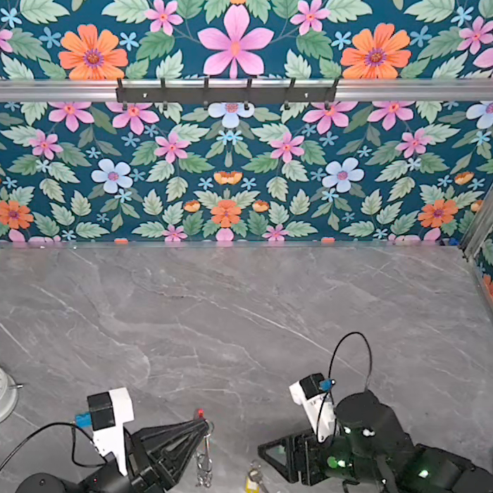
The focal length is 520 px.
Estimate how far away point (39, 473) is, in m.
0.539
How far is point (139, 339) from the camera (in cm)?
106.4
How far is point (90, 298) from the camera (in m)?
1.139
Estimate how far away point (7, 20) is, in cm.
86.3
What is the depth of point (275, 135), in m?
1.047
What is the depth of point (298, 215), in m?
1.214
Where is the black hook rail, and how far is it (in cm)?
(163, 94), 94.0 cm
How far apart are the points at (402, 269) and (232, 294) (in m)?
0.403
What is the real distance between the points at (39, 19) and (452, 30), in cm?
69.9
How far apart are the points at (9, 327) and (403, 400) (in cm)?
80.6
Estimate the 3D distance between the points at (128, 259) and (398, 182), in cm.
63.0
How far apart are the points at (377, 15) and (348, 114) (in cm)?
18.9
